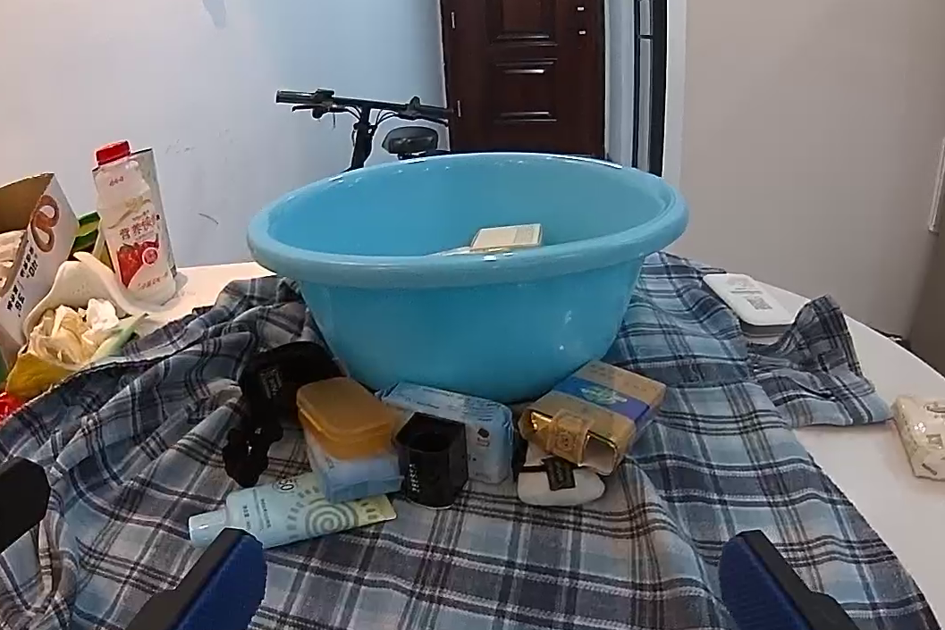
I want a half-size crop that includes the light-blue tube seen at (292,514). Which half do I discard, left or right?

right

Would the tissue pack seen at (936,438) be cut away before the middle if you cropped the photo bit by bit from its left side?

no

